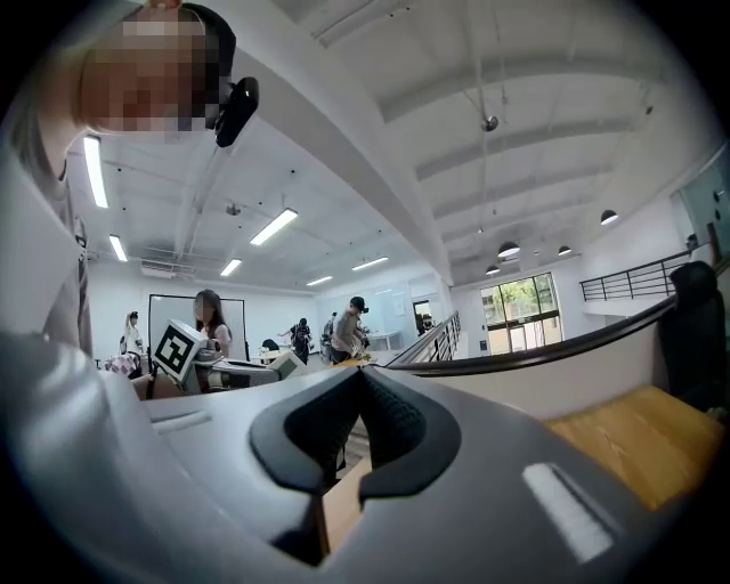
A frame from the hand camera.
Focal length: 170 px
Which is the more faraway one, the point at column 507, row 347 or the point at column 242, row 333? point at column 507, row 347
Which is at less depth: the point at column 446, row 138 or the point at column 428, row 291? point at column 446, row 138
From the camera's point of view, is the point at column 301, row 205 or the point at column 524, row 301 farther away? point at column 524, row 301
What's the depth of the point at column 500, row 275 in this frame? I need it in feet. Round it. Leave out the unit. 19
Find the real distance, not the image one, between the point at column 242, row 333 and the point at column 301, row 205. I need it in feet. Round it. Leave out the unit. 9
